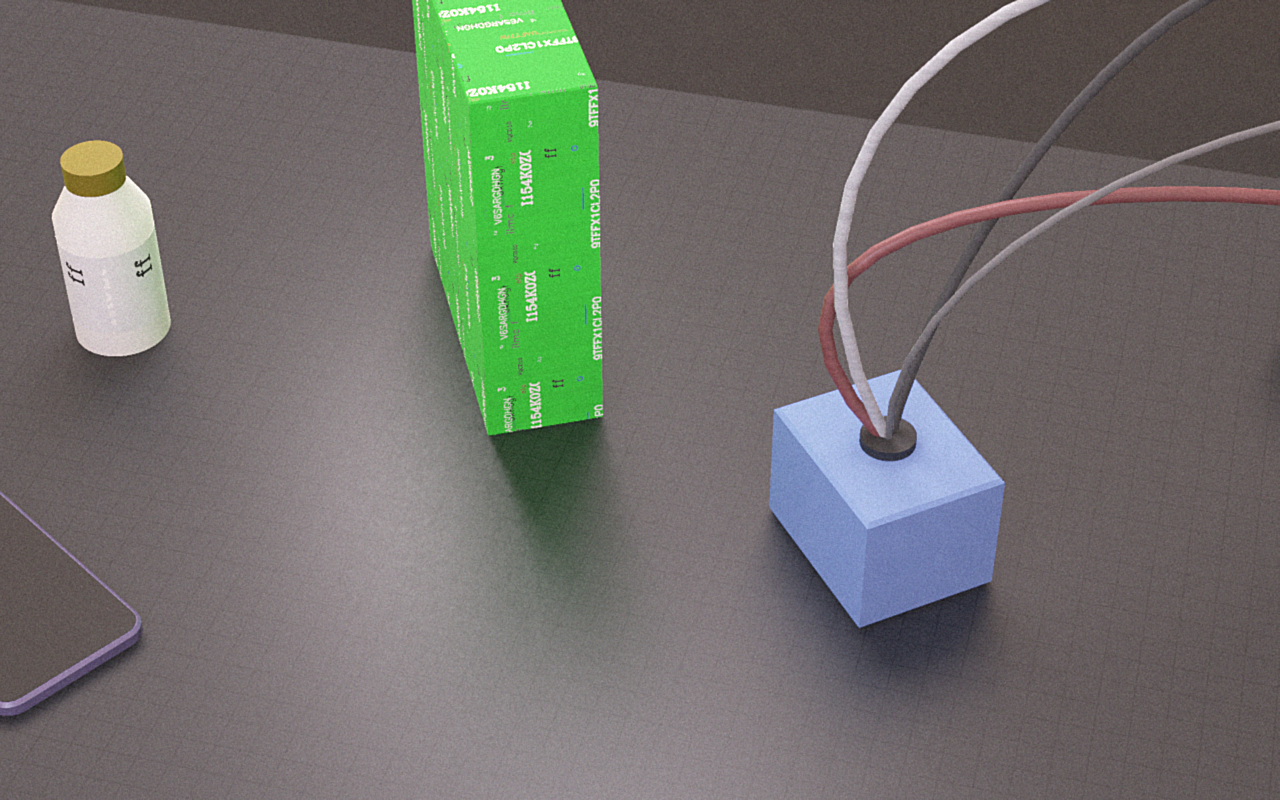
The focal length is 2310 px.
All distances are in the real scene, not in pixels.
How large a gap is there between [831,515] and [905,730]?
0.332ft

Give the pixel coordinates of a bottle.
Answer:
(109, 253)

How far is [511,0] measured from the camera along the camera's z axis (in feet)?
3.517

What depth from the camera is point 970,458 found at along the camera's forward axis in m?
1.024

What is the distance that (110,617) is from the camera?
40.54 inches

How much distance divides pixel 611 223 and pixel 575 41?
0.759ft

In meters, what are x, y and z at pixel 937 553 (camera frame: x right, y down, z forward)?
(0.132, 0.068, 1.025)

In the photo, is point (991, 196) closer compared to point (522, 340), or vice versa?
point (522, 340)

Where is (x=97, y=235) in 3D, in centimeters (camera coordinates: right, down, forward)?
(-26.6, -8.1, 113.3)

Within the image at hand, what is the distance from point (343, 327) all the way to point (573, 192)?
7.87 inches

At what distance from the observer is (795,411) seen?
104.9 cm

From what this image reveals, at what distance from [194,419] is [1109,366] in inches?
18.11

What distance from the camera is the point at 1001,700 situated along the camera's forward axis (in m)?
1.002

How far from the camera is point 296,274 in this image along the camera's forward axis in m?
1.232

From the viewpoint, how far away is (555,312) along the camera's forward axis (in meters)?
1.094

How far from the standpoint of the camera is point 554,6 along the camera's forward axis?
1.068 meters

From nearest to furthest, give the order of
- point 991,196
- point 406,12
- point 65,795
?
point 65,795 → point 991,196 → point 406,12

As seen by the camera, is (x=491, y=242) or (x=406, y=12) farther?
(x=406, y=12)
